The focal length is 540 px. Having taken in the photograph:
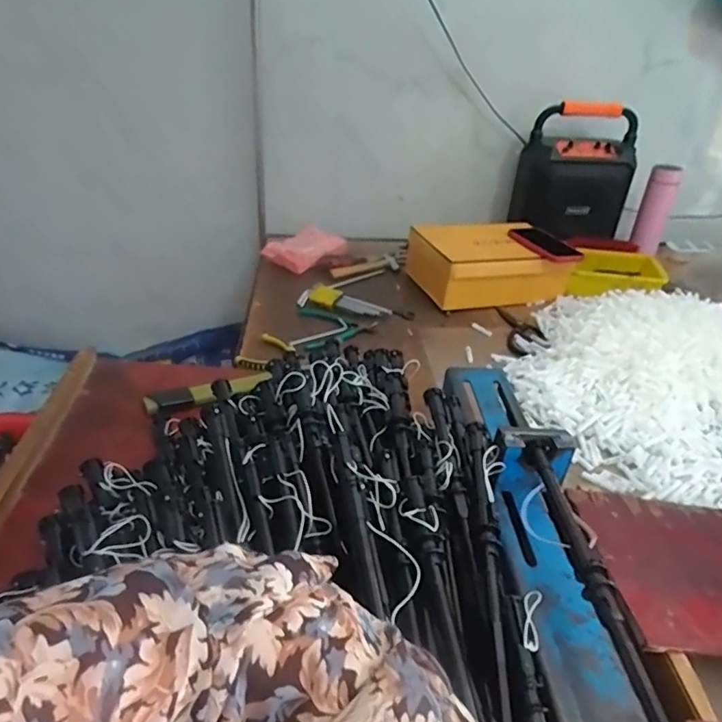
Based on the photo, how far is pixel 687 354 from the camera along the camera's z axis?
0.882 meters

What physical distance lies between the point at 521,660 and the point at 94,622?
1.036ft

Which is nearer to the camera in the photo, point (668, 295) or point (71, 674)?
point (71, 674)

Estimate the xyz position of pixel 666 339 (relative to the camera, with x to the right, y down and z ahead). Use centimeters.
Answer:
(50.4, -3.5, 90.4)

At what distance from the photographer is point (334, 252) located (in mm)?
1125

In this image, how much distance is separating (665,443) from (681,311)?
378 mm

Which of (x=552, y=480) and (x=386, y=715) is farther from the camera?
(x=552, y=480)

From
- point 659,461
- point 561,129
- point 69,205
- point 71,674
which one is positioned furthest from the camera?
point 561,129

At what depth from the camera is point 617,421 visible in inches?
29.45

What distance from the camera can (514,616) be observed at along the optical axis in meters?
0.421

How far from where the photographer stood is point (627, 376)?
814 mm

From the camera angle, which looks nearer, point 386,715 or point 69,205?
point 386,715

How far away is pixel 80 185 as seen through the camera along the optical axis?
0.400m

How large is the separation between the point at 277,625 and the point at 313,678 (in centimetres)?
2.8

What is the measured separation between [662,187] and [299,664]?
1308 millimetres

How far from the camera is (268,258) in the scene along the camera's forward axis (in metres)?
1.092

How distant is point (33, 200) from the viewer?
0.388 meters

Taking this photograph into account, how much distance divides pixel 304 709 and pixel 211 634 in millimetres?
54

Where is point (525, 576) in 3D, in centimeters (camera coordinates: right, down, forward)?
(13.5, 17.8, 44.8)

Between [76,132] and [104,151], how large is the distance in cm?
5.0

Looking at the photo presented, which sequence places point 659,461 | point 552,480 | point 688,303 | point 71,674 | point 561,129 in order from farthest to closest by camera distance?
point 561,129 > point 688,303 > point 659,461 > point 552,480 > point 71,674

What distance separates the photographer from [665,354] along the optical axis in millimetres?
869

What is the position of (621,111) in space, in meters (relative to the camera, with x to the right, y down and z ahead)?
(0.530, -0.506, 1.117)
